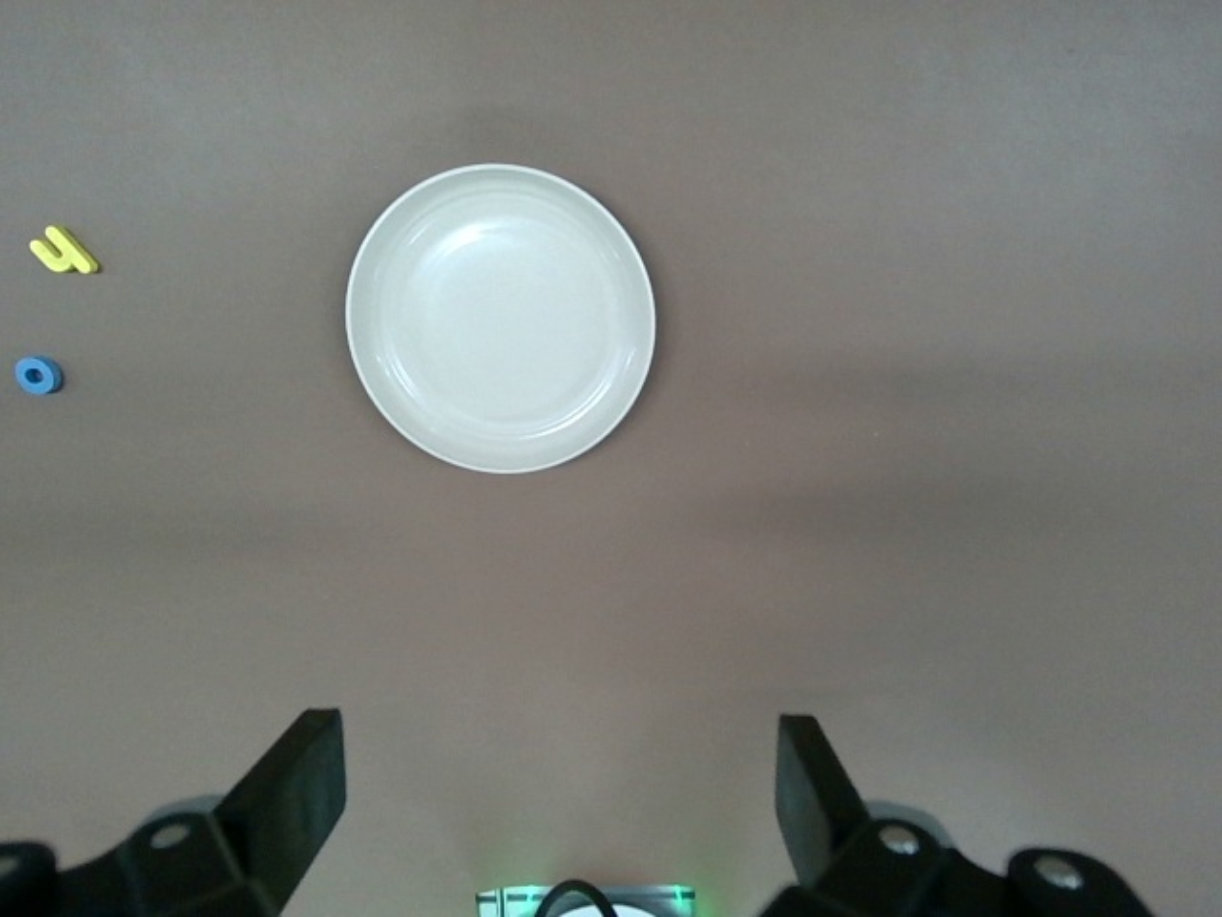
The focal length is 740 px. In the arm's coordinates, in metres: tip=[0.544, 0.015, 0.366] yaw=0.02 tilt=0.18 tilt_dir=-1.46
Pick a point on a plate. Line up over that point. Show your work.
Plate: at (503, 295)
Spot straight below the gripper: (585, 396)
Offset right in the picture ~ -0.054 m
Offset up in the picture ~ 0.069 m
Picture right, in the arm's axes = (cos(yaw), sin(yaw)) = (cos(0.02), sin(0.02)) = (1.000, 0.020)
Picture up, in the arm's axes = (-sin(yaw), cos(yaw)) = (-0.020, 1.000)
Move = offset right * picture right + offset up * picture up = -0.054 * (1.000, 0.020) + 0.069 * (-0.020, 1.000) = (-0.055, 0.068) m
New position = tip + move = (0.544, 0.015) + (-0.055, 0.068) = (0.489, 0.083) m
Distance to move = sqrt((-0.055)**2 + 0.068**2) = 0.087 m
Already lined up (within 0.02 m)? 0.087 >= 0.02, so no
